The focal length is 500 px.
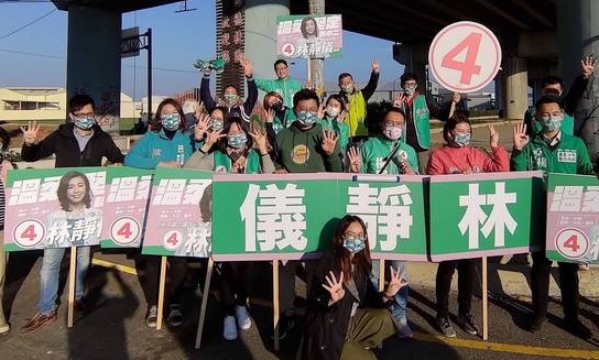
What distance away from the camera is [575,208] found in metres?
3.63

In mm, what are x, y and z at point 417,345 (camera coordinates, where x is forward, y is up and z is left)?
(3835, -1295, -930)

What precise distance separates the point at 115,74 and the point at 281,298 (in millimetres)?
18506

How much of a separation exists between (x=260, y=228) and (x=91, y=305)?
6.90 ft

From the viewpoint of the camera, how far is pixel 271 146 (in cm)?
493

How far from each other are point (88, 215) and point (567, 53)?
295 inches

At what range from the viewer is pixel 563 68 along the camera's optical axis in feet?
26.5

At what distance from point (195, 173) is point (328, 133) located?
3.89ft

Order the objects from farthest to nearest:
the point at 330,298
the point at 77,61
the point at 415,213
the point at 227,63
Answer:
the point at 77,61, the point at 227,63, the point at 415,213, the point at 330,298

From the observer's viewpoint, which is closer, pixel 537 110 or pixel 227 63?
pixel 537 110

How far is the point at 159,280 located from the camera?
14.6 feet

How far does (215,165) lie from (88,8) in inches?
699

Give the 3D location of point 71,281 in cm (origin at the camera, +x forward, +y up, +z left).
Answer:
(453, -87, 195)

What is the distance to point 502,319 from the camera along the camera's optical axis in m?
4.21

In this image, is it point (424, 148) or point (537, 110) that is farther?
point (424, 148)

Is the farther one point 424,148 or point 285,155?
point 424,148

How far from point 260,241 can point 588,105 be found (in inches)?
243

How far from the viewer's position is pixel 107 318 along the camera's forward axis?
4.67m

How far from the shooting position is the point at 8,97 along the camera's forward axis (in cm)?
8384

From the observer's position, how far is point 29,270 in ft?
20.7

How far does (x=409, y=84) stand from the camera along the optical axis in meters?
5.41

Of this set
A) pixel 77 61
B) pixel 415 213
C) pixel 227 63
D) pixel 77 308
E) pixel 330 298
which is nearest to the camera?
pixel 330 298

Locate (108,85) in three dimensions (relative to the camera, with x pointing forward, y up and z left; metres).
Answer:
(20.16, 3.68, 7.34)
